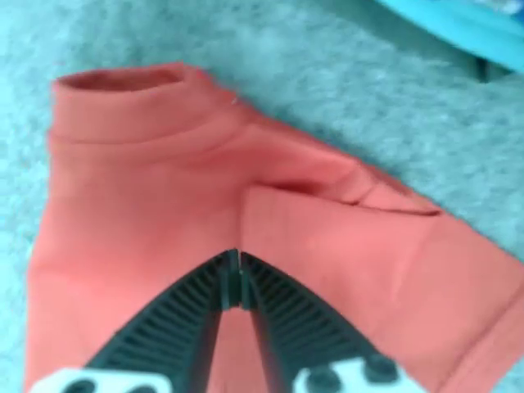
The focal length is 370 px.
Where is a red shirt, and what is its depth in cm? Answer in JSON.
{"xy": [147, 179], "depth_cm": 13.6}
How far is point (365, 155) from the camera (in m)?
0.151
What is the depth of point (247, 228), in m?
0.142
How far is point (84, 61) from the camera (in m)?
0.158
